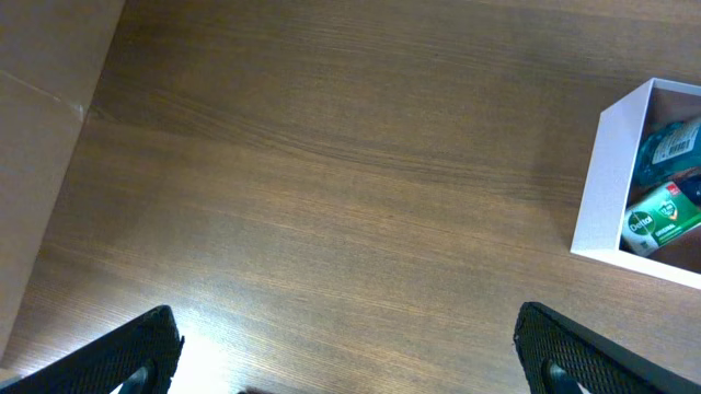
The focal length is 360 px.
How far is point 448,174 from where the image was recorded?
18.56 inches

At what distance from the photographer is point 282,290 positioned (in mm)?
472

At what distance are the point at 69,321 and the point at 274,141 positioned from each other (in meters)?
0.39

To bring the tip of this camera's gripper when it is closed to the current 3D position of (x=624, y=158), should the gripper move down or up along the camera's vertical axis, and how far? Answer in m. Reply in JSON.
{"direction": "up", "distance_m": 0.075}

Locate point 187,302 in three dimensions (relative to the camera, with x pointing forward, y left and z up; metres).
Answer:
(0.485, 0.225, -0.144)

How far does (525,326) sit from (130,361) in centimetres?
9.3

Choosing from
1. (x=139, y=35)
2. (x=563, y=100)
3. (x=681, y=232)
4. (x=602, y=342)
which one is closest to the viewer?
(x=602, y=342)

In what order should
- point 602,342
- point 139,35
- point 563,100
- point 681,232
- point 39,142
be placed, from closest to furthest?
point 602,342, point 681,232, point 563,100, point 39,142, point 139,35

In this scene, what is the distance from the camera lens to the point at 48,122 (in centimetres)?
50.7

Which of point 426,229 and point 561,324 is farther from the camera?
point 426,229

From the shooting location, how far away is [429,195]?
469mm

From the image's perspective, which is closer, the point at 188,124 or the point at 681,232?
the point at 681,232

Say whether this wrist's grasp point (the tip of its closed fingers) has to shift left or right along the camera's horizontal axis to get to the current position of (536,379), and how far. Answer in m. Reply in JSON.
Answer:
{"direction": "right", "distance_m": 0.046}

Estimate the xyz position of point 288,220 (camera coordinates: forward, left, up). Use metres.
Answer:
(0.487, 0.087, -0.031)

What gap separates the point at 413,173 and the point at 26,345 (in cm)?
60.0

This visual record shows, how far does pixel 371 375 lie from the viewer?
17.34 inches

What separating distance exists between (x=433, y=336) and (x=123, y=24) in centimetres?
67.7

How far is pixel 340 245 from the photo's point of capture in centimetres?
47.3

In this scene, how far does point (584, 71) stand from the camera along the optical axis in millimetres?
473

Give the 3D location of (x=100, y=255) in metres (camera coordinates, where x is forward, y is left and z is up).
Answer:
(0.514, 0.367, -0.085)

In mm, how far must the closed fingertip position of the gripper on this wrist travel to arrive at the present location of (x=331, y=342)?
389

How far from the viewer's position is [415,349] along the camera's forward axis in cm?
43.9

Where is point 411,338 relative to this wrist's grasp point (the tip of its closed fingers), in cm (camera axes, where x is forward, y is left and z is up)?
(34.7, -7.5, -14.2)

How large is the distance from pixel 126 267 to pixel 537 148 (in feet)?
1.94

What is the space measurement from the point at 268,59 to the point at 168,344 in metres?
0.51

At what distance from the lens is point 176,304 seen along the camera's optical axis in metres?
0.49

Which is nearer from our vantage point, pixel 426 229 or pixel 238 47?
pixel 426 229
